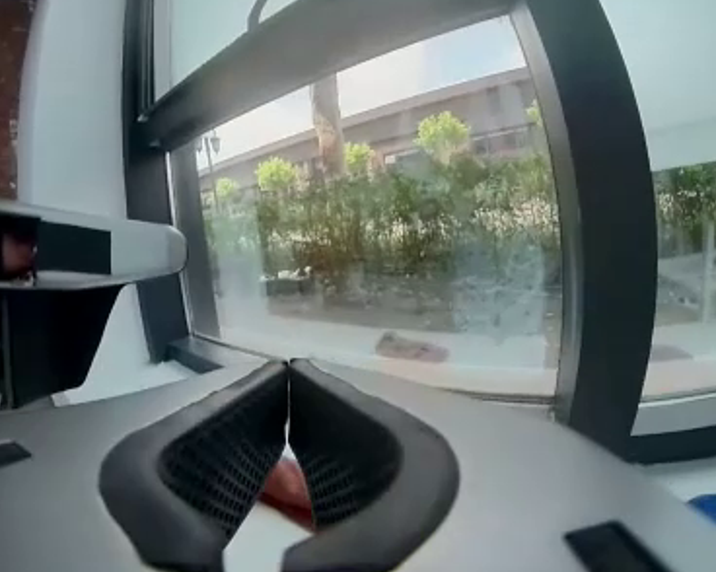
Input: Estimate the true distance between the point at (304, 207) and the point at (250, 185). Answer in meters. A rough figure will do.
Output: 0.16
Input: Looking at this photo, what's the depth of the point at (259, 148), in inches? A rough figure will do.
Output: 22
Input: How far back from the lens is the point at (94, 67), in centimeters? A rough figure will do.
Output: 43
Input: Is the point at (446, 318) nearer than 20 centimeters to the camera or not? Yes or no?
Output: no
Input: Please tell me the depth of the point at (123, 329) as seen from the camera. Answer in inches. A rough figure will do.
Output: 25
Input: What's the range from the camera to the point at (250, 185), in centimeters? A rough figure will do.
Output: 59
